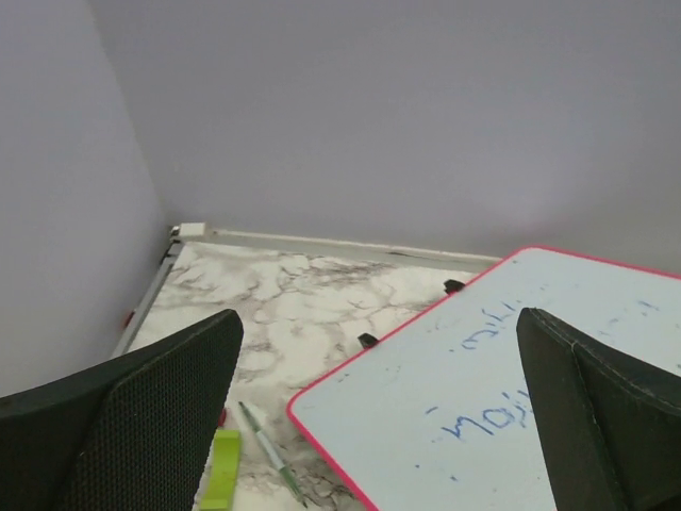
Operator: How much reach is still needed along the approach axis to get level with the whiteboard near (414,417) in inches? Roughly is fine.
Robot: That'd be 3 inches.
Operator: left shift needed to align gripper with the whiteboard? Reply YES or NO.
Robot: NO.
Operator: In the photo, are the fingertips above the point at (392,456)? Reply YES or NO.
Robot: YES.
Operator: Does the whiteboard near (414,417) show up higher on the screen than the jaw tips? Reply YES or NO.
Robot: NO.
